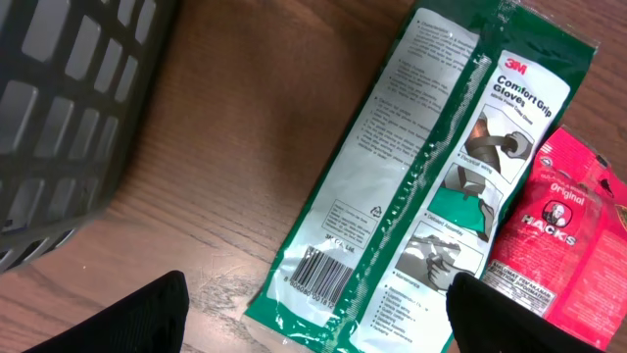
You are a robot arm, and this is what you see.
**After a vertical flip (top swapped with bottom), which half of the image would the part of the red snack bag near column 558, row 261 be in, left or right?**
right

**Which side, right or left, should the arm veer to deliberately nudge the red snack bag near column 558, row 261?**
right

